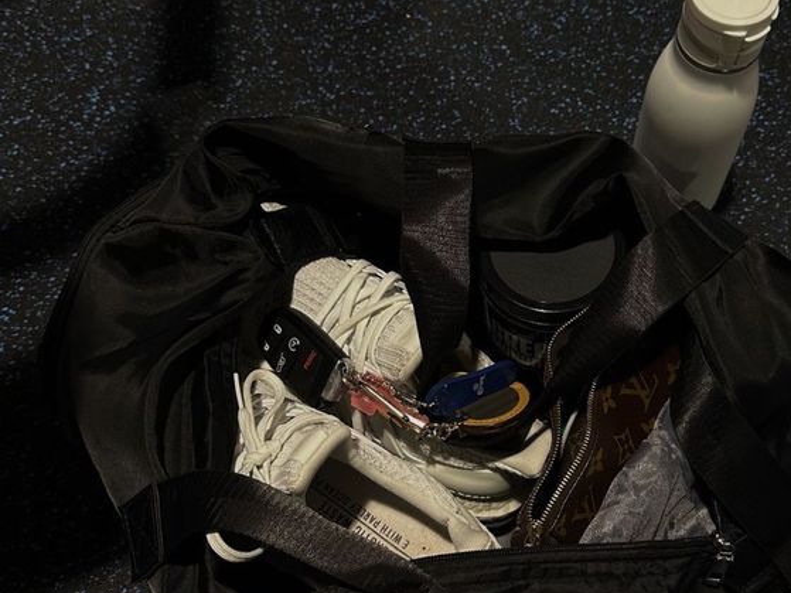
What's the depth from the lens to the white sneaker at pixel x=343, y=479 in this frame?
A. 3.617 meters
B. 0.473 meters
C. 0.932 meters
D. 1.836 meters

C

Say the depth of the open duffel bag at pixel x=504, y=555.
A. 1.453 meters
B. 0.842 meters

B

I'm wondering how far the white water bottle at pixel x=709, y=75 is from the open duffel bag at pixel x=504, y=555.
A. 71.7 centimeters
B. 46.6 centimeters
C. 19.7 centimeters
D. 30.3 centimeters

D

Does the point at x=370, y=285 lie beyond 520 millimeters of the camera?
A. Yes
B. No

A

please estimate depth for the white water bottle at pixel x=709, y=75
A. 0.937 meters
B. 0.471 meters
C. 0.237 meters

A

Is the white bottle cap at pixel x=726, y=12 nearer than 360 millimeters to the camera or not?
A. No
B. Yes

A

